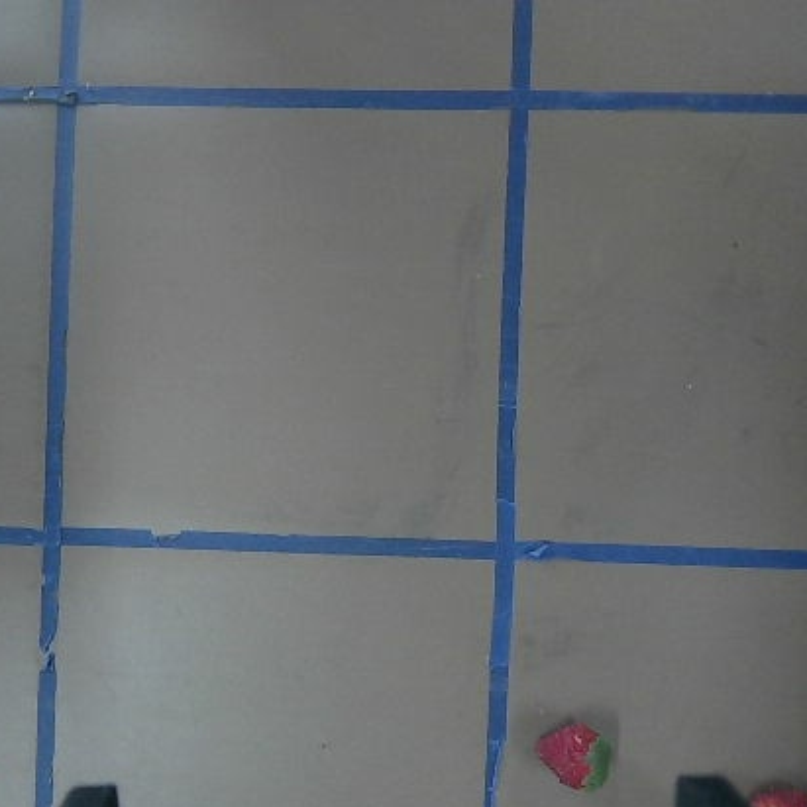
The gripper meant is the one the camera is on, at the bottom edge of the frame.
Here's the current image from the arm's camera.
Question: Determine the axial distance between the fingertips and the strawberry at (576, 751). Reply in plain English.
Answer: About 29.0 centimetres, forward only.

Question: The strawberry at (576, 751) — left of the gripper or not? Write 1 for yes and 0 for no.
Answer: 0

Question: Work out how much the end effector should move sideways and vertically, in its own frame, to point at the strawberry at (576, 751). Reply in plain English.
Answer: The gripper should go 11.2 centimetres right and 11.3 centimetres down.

